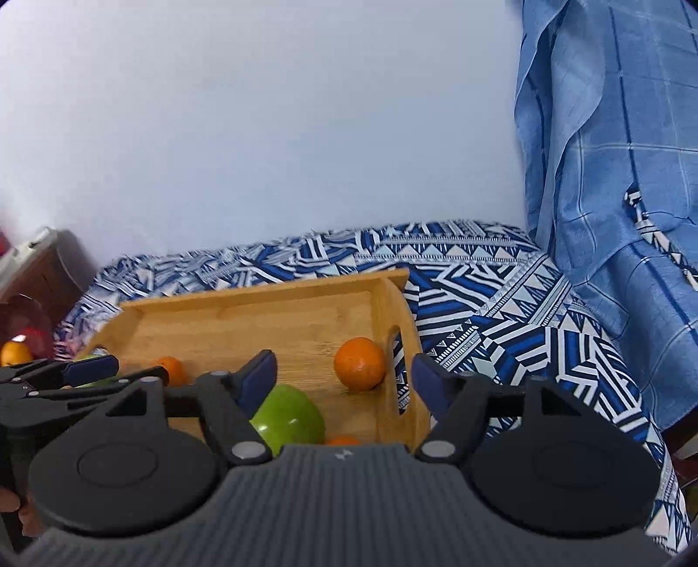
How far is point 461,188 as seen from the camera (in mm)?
504

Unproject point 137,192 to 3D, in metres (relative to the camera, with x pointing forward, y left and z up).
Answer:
(0.501, 0.387, 0.161)

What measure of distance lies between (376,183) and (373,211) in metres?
0.049

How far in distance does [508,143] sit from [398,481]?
0.544m

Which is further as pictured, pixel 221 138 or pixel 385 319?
pixel 221 138

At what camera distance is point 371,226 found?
1.788 ft

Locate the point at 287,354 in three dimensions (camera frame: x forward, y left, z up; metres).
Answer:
(0.292, 0.054, -0.069)

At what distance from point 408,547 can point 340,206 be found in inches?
20.38

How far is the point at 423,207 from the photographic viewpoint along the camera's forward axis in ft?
1.724

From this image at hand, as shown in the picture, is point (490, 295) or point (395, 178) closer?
point (490, 295)

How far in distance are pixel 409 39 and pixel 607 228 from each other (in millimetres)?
380

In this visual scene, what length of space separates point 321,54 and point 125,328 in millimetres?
455

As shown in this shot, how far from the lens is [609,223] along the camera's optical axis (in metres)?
0.332

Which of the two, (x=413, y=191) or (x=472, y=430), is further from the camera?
(x=413, y=191)

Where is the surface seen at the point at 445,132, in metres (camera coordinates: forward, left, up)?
(0.449, -0.154, 0.226)

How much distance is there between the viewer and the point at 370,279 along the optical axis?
338 millimetres

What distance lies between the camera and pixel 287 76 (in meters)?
0.399

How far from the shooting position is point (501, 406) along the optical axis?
0.258 feet

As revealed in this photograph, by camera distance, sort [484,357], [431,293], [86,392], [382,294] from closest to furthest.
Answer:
[86,392] → [484,357] → [382,294] → [431,293]

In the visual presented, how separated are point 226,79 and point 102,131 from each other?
0.868ft

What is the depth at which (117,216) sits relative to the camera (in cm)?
52.8

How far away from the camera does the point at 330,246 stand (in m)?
0.479

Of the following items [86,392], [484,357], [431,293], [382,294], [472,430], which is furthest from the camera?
[431,293]
